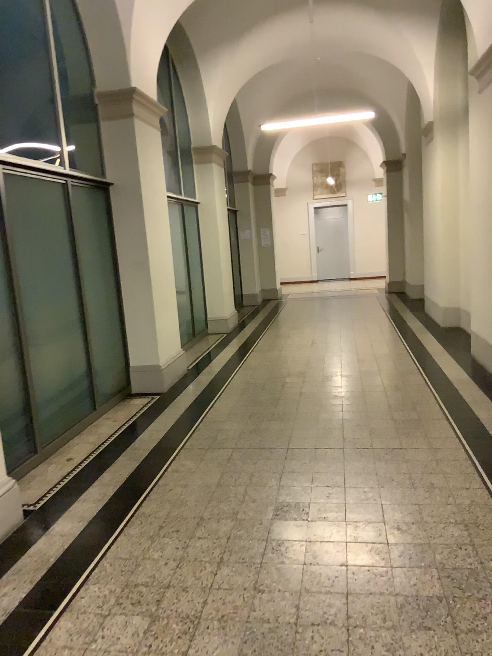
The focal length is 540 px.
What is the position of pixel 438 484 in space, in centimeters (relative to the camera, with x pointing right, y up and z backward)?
(113, -96, -320)

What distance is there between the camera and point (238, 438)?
4.25 meters

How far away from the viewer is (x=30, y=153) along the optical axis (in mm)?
4027

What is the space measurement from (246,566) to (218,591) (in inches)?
8.4

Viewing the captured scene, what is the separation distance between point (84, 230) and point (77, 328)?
35.1 inches

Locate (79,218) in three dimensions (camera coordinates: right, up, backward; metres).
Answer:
(-1.46, 0.91, -4.81)

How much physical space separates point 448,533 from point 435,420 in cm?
165

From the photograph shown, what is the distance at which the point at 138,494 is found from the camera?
3375 millimetres

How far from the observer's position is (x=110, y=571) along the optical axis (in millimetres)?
2600

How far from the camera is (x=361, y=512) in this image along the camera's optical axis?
296cm

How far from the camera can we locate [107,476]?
3693 millimetres

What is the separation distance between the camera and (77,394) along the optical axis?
185 inches

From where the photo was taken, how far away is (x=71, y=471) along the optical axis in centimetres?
381

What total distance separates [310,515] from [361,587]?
65cm

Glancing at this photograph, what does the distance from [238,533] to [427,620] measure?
105 centimetres

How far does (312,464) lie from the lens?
3652 millimetres

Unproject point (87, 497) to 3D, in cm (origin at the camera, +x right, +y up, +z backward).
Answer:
(-99, -110, -341)

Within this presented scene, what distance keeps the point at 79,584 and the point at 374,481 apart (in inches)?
69.0
